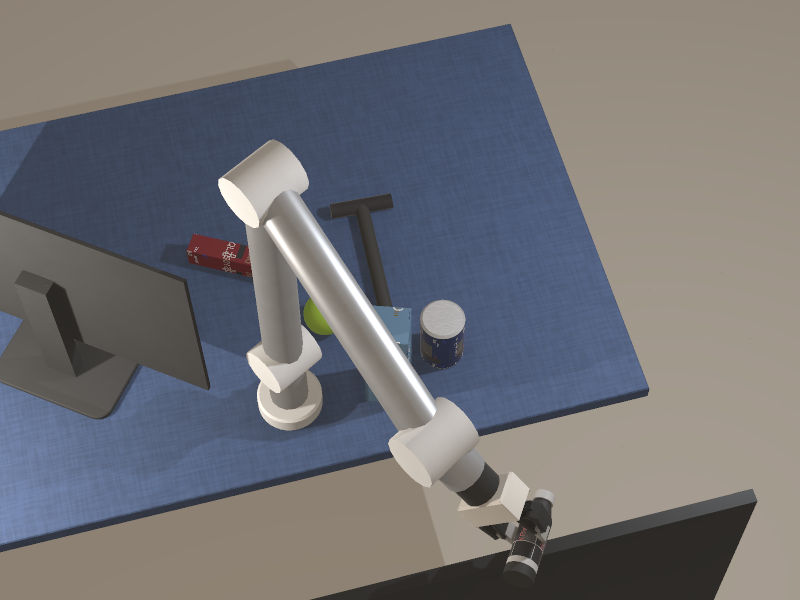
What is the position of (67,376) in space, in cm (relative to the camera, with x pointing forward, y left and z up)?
(278.5, 55.5, -12.8)

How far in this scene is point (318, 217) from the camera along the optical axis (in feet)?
9.691

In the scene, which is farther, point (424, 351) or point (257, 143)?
point (257, 143)

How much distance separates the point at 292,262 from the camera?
2181 millimetres

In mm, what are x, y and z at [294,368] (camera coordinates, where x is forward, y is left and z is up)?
(2596, 164, -107)

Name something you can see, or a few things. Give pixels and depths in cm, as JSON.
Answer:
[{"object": "bottle", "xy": [527, 549], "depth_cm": 225.6}, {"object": "monitor", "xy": [89, 320], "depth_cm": 263.2}]

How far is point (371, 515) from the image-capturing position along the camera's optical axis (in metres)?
3.668

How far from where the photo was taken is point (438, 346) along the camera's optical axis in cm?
273.0

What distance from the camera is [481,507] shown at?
87.54 inches

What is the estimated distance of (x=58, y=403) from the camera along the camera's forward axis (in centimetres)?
276.1

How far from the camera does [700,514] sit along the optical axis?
2365 millimetres

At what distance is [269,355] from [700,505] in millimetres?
693

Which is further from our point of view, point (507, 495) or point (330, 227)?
point (330, 227)

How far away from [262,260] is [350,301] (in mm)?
206

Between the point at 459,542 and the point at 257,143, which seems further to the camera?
the point at 459,542

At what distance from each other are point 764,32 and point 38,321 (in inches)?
94.25

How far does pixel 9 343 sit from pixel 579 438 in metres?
1.440

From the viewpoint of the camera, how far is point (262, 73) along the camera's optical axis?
14.070 ft
